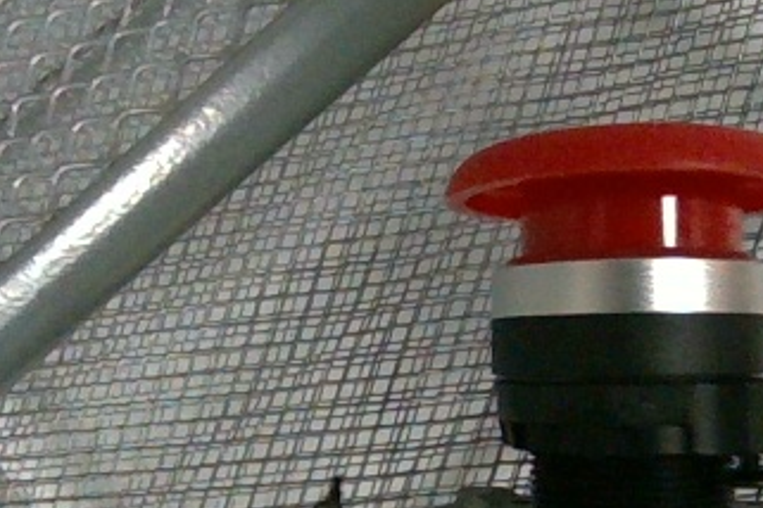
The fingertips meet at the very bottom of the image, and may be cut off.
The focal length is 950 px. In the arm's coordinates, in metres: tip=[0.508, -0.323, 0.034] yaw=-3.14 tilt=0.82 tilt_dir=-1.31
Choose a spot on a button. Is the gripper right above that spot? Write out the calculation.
Button: pixel (635, 200)
Going straight down, the gripper lands at: (574, 506)
Offset right in the picture ≈ 0.009 m
Offset up in the picture ≈ 0.029 m
Picture right, in the arm's axes = (cos(yaw), sin(yaw)) = (cos(-3.14), sin(-3.14)) = (-1.000, -0.002)
Picture up, in the arm's axes = (-sin(yaw), cos(yaw)) = (0.002, -1.000)
Move = offset right × picture right + offset up × picture up = 0.009 × (-1.000, -0.002) + 0.029 × (0.002, -1.000) = (-0.009, -0.029) m
Target = tip + move = (0.508, -0.323) + (-0.009, -0.029) = (0.499, -0.352) m
Length of the move = √((-0.009)² + (-0.029)²) = 0.030 m
Lined up (within 0.02 m)? 0.030 ≥ 0.02, so no
